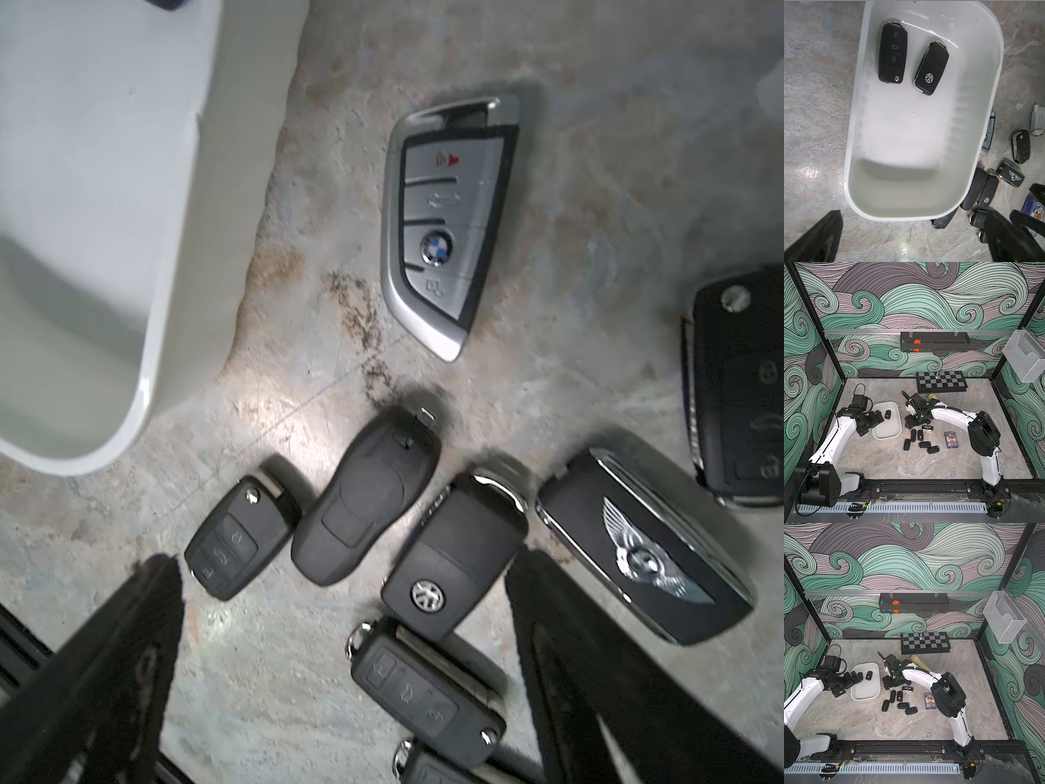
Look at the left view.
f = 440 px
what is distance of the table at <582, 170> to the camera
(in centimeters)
approx. 15.3 centimeters
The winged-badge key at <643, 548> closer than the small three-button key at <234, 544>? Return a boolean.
true
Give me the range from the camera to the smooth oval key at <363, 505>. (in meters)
approx. 0.164 meters
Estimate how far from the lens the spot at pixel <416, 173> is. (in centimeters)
approx. 14.7 centimeters
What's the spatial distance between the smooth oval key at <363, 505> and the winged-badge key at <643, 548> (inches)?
approx. 3.6 inches
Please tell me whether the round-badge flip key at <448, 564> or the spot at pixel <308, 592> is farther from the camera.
the spot at pixel <308, 592>
